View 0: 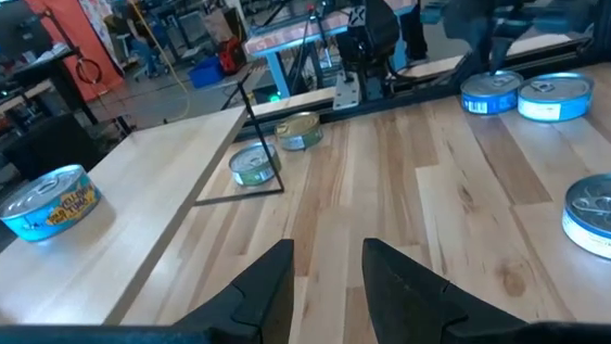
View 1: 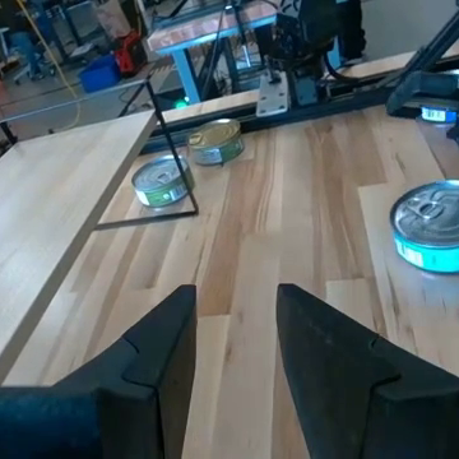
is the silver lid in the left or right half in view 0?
Left
